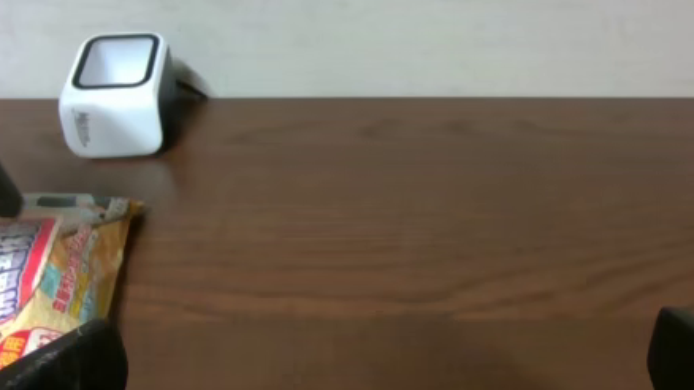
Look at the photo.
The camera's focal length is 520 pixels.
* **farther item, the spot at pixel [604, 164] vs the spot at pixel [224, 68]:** The spot at pixel [224, 68]
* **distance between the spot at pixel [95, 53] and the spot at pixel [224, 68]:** 135 millimeters
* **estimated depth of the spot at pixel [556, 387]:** 268 millimeters
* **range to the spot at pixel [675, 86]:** 579 millimeters
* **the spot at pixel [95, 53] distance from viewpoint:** 512 millimeters
